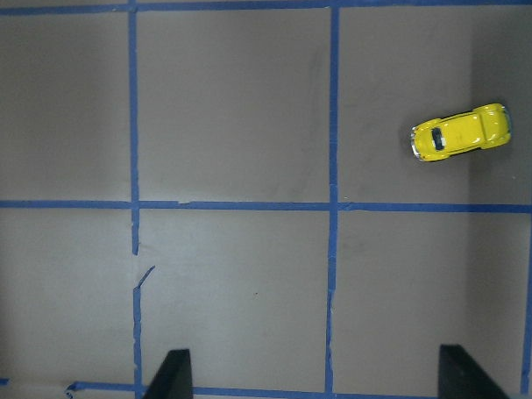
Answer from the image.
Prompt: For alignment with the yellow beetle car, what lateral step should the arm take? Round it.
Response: For the yellow beetle car: 16 centimeters right.

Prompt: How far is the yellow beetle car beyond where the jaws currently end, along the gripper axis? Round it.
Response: The yellow beetle car is 30 centimeters ahead.

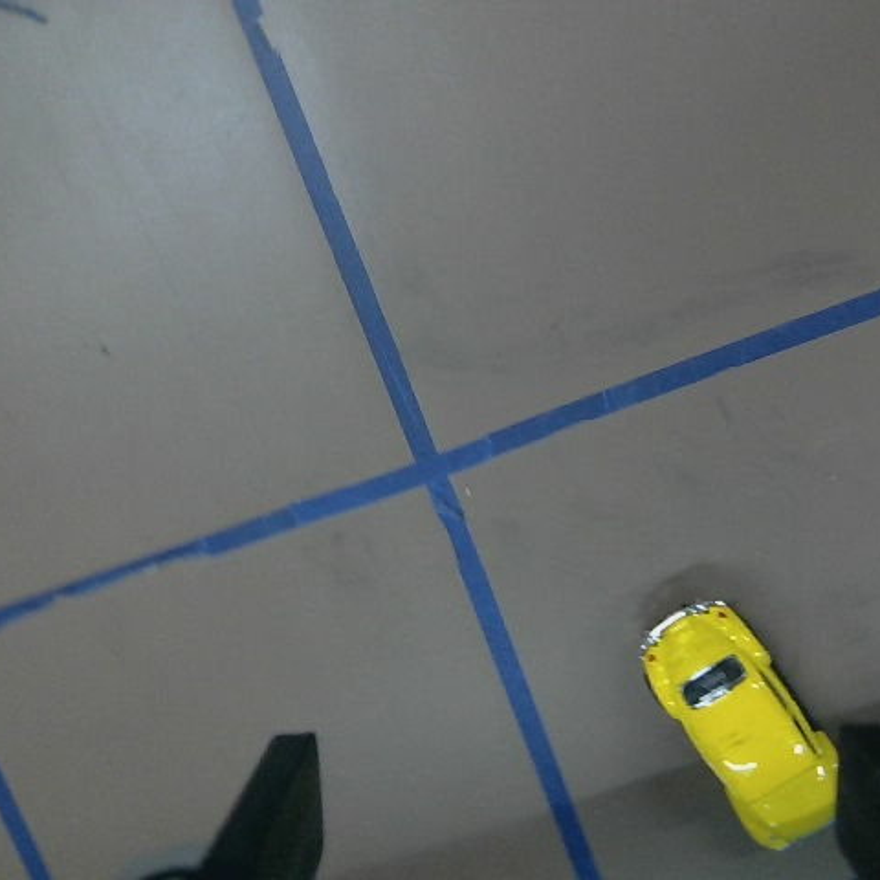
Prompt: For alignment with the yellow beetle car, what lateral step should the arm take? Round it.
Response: For the yellow beetle car: 7 centimeters right.

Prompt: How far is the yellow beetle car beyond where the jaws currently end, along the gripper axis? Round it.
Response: The yellow beetle car is 17 centimeters ahead.

